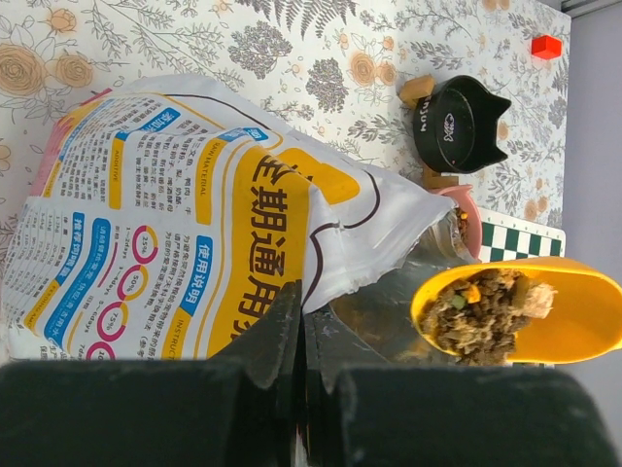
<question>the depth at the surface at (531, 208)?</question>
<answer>About 74.2 cm.</answer>
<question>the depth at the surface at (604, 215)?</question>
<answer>About 77.5 cm.</answer>
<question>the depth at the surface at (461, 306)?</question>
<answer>About 21.0 cm.</answer>
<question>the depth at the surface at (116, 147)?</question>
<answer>About 20.9 cm.</answer>
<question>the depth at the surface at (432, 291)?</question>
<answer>About 20.4 cm.</answer>
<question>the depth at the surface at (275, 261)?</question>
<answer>About 15.4 cm.</answer>
